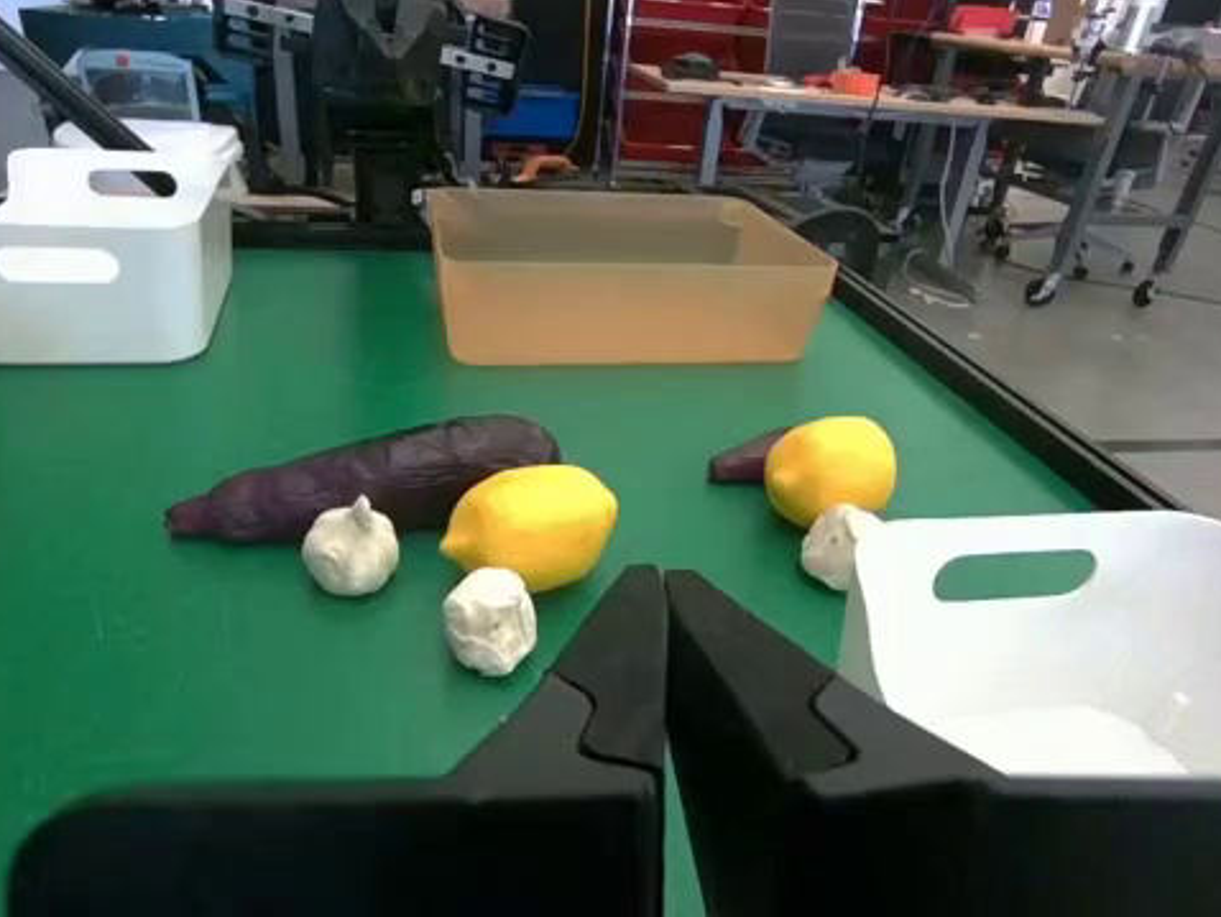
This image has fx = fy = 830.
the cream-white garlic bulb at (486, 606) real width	1.3 inches
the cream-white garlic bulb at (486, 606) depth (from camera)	10.9 inches
